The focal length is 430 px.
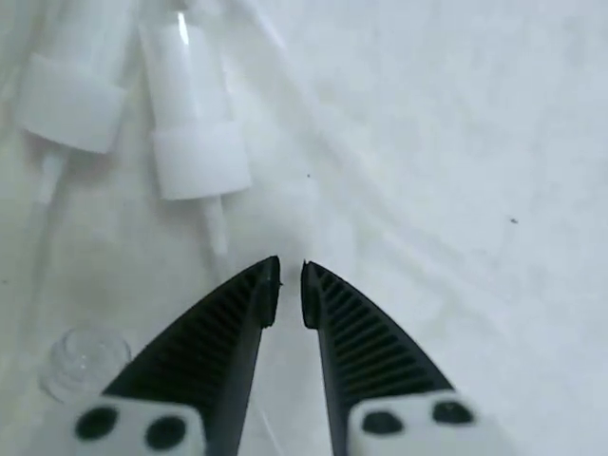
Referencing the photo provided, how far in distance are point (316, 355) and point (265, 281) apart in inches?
1.49

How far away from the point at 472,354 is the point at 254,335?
0.251 ft

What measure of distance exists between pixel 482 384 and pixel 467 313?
0.03 meters

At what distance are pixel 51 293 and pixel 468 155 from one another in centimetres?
13.3

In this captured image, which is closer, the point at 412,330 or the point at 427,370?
the point at 427,370

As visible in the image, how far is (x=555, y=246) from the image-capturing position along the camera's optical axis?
0.14 metres

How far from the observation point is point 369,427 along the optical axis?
0.08 metres

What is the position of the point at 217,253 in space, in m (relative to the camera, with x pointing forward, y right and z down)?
(0.133, -0.029, 0.008)

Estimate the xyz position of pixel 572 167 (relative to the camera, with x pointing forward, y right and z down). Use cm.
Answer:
(12.7, 7.7, -1.8)

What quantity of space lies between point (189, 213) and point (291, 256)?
34mm

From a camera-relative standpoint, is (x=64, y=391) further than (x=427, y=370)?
Yes

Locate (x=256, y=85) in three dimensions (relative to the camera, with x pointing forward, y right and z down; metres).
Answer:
(0.119, -0.015, -0.040)

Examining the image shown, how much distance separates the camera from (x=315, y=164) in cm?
12.6

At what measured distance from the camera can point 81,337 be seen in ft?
0.45

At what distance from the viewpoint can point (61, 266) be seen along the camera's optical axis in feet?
0.43

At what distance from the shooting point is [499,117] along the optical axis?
12.3 cm

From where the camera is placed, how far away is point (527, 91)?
12.1 centimetres

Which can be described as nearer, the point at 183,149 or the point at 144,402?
the point at 144,402

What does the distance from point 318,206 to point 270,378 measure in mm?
60

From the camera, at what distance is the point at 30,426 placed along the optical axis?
0.466ft

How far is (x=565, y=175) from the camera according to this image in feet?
0.42
